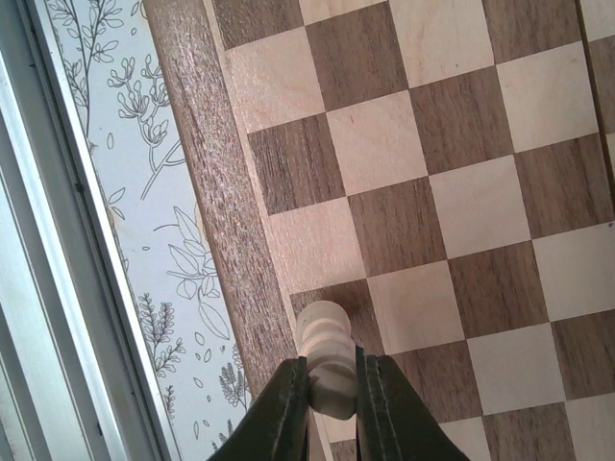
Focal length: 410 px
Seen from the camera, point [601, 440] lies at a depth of 144 millimetres.
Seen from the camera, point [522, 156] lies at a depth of 138 millimetres.
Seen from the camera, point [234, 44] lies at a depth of 149 millimetres.
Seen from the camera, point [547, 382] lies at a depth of 145 millimetres.
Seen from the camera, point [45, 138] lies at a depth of 193 millimetres.
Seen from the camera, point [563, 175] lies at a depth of 136 millimetres.
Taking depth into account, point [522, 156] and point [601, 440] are 109 millimetres apart.
